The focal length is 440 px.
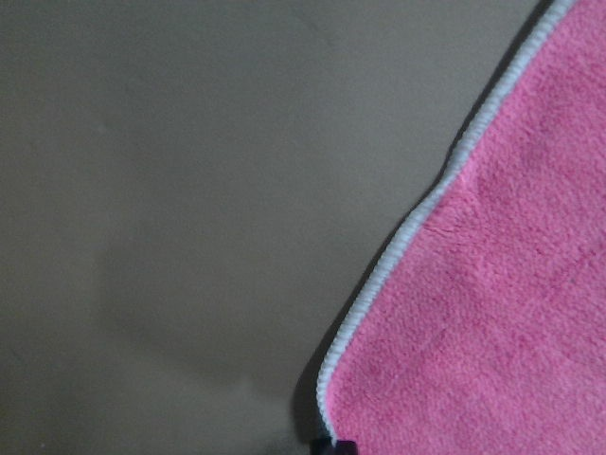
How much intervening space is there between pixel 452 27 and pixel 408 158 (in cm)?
5.3

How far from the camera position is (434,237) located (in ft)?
0.546

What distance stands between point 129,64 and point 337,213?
3.94 inches

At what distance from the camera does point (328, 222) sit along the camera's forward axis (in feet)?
0.562

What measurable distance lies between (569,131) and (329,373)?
12.9cm

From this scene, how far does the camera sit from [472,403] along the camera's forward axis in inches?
6.51

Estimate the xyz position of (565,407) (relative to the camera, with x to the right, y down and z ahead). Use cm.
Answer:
(9.8, 6.6, 16.4)

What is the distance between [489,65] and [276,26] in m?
0.084

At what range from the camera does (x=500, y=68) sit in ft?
0.557

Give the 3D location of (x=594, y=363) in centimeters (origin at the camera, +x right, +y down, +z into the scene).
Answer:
(10.9, 5.0, 16.4)

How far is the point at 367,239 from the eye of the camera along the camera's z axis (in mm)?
171

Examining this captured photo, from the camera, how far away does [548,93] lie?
0.168m

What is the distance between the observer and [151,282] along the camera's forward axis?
17.3cm

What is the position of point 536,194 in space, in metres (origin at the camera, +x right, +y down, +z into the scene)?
(0.088, -0.013, 0.166)

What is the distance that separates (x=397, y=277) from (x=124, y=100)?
12.6 centimetres

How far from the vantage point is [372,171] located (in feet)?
0.560

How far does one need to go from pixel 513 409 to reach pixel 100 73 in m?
0.204

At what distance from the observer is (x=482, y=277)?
0.544 feet
